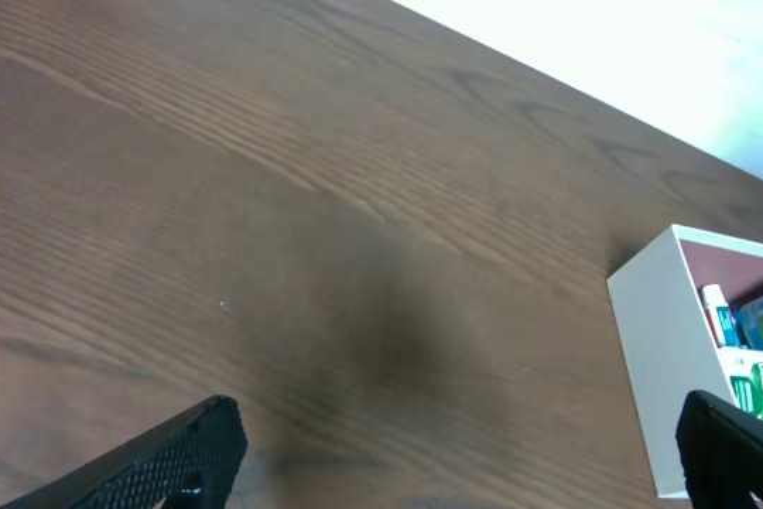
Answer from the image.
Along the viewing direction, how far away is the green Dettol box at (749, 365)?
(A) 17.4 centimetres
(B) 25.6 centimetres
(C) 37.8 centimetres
C

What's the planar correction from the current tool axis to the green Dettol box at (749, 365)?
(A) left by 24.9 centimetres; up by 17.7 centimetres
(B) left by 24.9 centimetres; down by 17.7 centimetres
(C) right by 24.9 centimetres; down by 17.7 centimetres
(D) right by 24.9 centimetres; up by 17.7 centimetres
C

